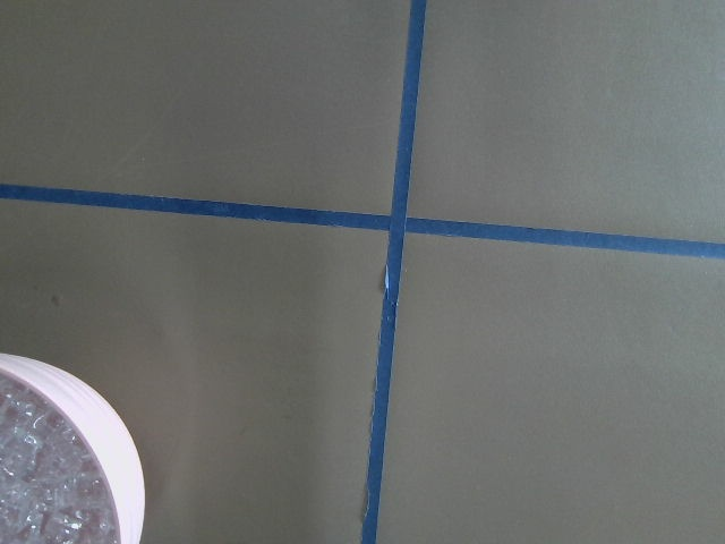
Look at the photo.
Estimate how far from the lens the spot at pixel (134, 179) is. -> 363 mm
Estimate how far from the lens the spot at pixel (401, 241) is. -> 359 mm
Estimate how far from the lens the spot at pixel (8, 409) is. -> 327 mm
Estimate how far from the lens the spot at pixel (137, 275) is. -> 365 mm
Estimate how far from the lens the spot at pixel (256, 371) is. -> 365 mm
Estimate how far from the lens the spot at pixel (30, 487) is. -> 324 mm
